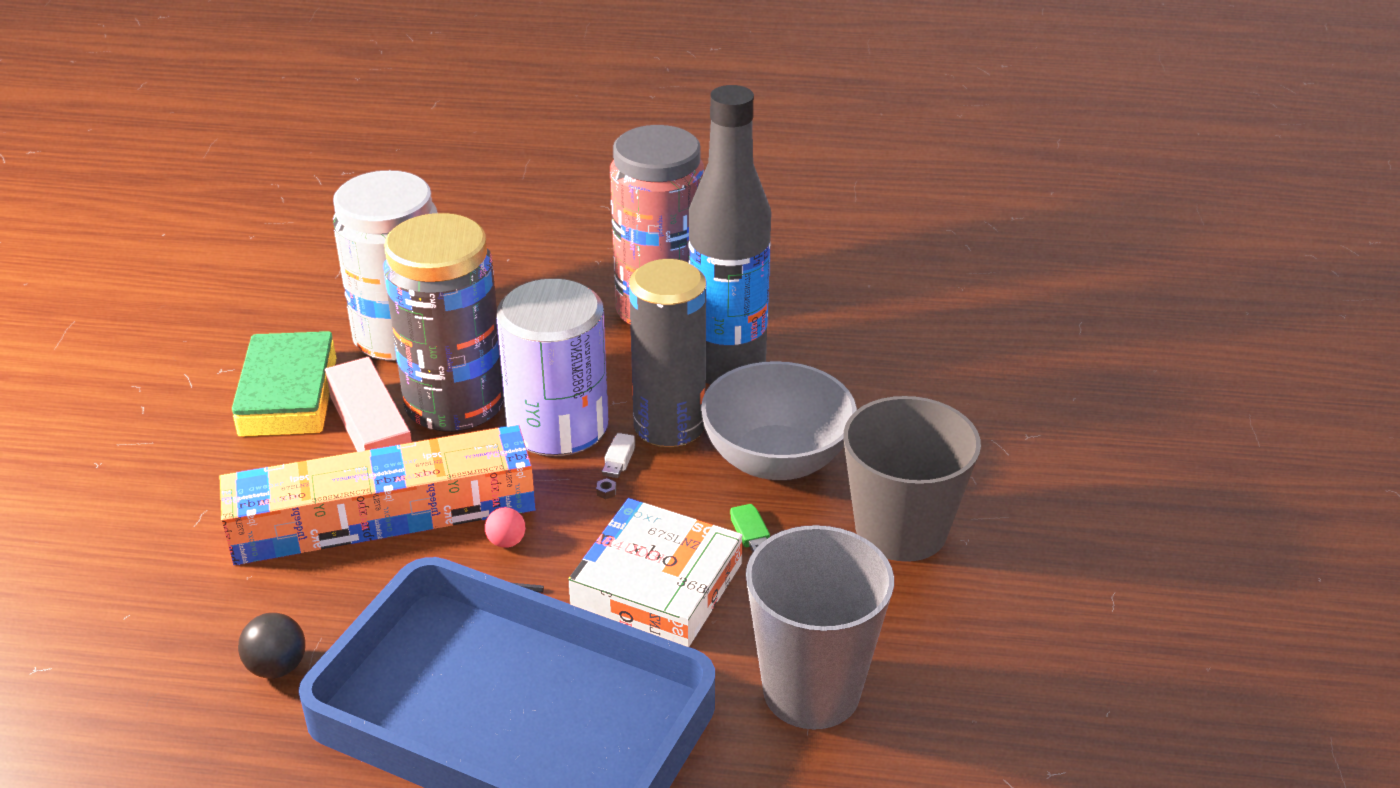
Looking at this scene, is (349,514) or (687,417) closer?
(349,514)

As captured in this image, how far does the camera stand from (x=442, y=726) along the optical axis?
0.90 meters

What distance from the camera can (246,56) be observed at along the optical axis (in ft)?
5.31

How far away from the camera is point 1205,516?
3.460ft

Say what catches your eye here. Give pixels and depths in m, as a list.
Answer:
- bowl (777, 418): 1.125 m
- can (554, 365): 1.048 m

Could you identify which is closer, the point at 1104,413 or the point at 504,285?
the point at 1104,413

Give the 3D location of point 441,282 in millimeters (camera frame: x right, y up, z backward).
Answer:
(-177, 76, -1043)

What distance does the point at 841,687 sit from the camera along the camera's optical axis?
2.888ft

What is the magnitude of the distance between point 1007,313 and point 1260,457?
0.781 ft

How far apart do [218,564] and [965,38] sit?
101.7 centimetres

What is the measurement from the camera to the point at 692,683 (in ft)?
3.03

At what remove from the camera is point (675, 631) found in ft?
3.12

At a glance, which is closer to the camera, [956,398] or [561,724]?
[561,724]

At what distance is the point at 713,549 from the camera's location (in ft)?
3.24

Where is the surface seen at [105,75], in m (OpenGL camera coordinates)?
(-0.616, 0.330, -1.582)

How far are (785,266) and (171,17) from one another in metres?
0.83

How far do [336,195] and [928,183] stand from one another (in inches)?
21.96

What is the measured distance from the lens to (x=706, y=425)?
3.486ft
